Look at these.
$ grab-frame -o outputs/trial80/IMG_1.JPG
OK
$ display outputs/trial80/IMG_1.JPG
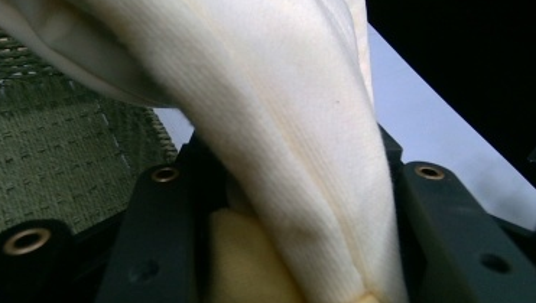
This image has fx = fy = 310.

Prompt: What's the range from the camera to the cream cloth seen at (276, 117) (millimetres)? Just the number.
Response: 61

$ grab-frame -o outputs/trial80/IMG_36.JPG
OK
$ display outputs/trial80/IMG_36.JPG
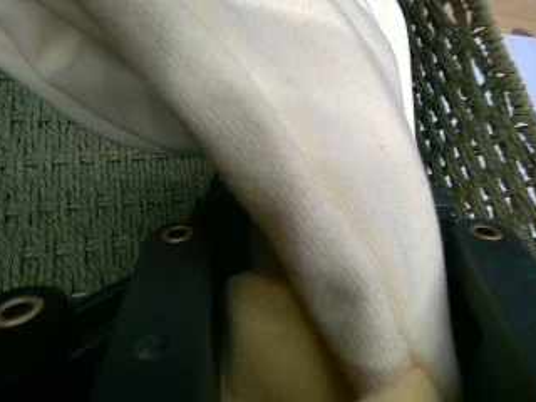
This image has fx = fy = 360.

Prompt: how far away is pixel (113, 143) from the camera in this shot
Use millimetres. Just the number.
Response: 211

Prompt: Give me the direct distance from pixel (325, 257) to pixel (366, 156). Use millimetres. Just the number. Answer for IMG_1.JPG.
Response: 23

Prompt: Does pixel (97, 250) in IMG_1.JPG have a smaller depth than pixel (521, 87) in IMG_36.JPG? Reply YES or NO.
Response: YES

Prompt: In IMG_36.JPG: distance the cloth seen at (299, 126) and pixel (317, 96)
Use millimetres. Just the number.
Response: 8

